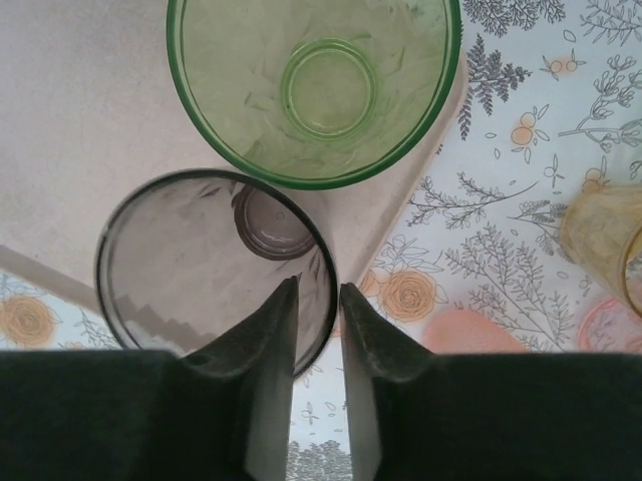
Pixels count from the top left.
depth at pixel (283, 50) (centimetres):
23.8
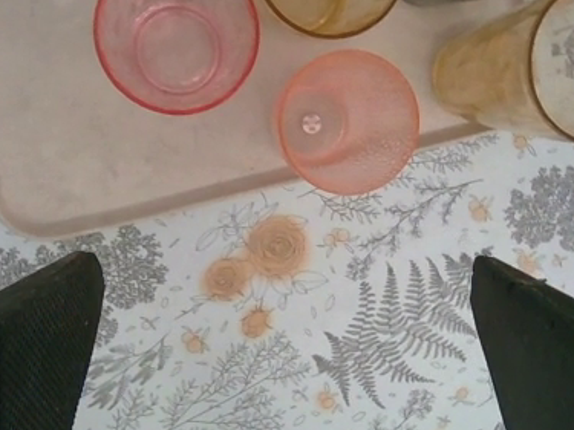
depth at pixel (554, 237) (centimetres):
46.3
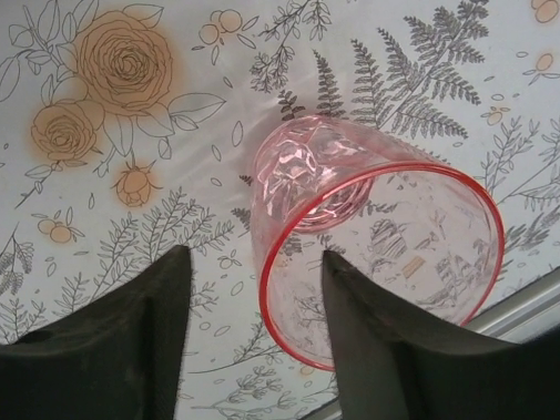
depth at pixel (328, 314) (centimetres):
13.0
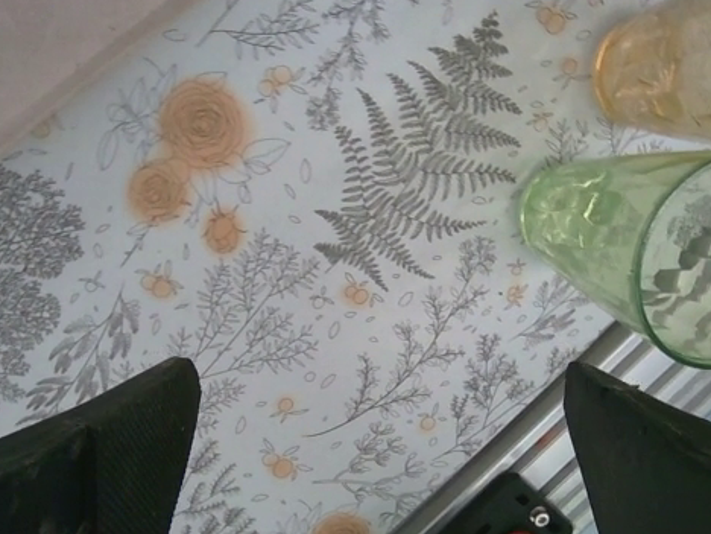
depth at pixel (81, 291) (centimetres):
32.2
